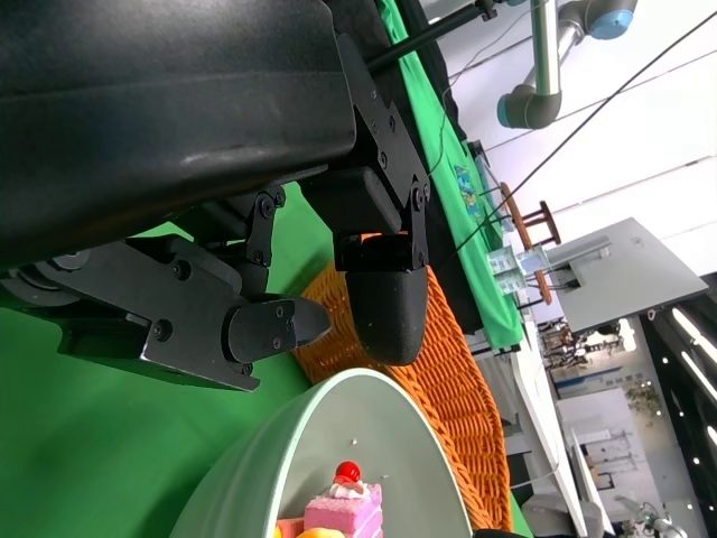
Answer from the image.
- Estimate how far from the lens the point at (59, 438) is. I need it in centimetres. No need to be exact.
- 17 centimeters.
- what's the real distance the point at (624, 165) to the point at (59, 438)
I need it in centimetres. No need to be exact.
- 209 centimeters.
- Tell me how much more distant the point at (624, 165) is than the point at (461, 161). I need it in centimetres. No need to be exact.
- 71 centimeters.
- The point at (403, 266) to the point at (597, 30), how far, in centimetres? No need to be exact.
- 165 centimeters.
- depth from camera for the point at (403, 266)
I need it in centimetres. No need to be exact.
- 15 centimeters.
- how far away is the point at (597, 30) from the camera in this shot
I need it in centimetres. No need to be exact.
- 141 centimeters.
- Quick one: depth of the point at (130, 381), in centimetres? No need to be exact.
- 21 centimeters.
